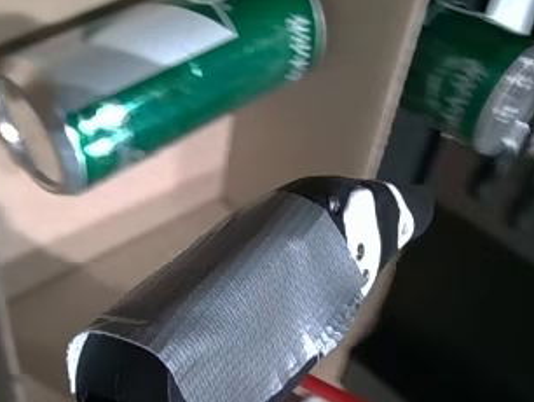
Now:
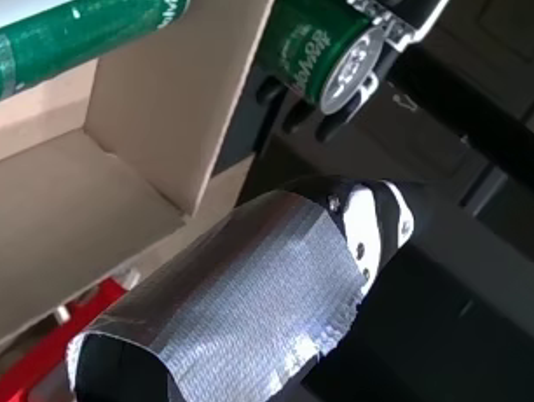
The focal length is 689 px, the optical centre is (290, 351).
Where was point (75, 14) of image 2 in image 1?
[197, 73]
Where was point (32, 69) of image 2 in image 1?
[152, 134]
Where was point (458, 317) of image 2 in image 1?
out of view
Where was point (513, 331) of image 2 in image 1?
out of view
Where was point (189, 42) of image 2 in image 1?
[324, 93]
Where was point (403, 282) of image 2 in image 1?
out of view
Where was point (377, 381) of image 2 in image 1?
out of view
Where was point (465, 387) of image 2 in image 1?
out of view
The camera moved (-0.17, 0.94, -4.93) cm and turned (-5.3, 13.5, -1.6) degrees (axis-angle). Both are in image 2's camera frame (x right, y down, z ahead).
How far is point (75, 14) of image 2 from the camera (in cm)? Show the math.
Same point in image 1: (197, 73)
Lens distortion: small
Without the rotation = (197, 73) rotated by (5.3, -13.5, 1.6) degrees = (24, -30)
Shift in x = 24 - 75 = -51 px
Pixels from centre = 24 - 290 = -266 px
Depth = (focal length * move right - pixels from centre * move ahead) / shift = (689 * (-0.17) - (-266) * (-4.93)) / (-51) = (-117.13 - 1311.38) / (-51) = -1428.51 / (-51) = 28.0 cm
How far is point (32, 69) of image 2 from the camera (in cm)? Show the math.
Same point in image 1: (152, 134)
Lens distortion: small
Without the rotation = (152, 134) rotated by (5.3, -13.5, 1.6) degrees = (-30, 34)
Shift in x = -30 - 32 = -62 px
Pixels from centre = -30 - 290 = -320 px
Depth = (focal length * move right - pixels from centre * move ahead) / shift = (689 * (-0.17) - (-320) * (-4.93)) / (-62) = (-117.13 - 1577.6) / (-62) = -1694.73 / (-62) = 27.3 cm
